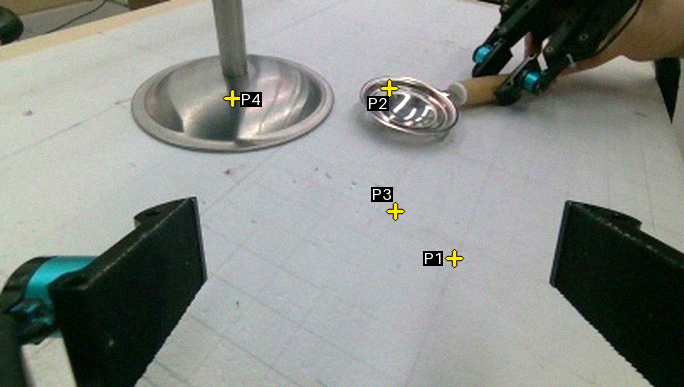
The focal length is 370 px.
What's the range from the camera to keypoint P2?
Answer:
29.2 centimeters
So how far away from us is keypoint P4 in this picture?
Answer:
26.3 centimeters
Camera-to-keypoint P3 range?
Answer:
20.4 centimeters
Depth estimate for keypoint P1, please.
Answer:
18.3 centimeters
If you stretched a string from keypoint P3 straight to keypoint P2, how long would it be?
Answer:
12.9 centimeters
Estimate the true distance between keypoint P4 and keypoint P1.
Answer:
18.7 centimeters
